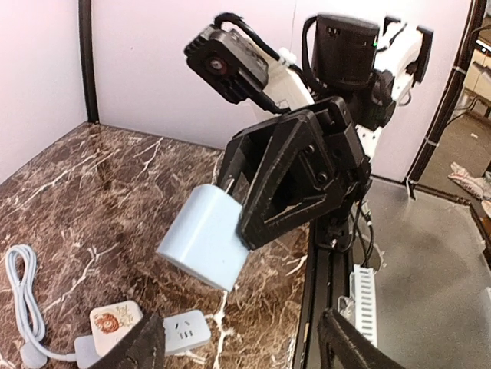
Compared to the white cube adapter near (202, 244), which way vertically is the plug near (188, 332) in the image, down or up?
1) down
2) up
1
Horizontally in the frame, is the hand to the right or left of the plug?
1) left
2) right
2
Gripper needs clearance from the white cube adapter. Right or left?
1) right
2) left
1
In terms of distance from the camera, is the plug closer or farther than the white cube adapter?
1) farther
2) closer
1
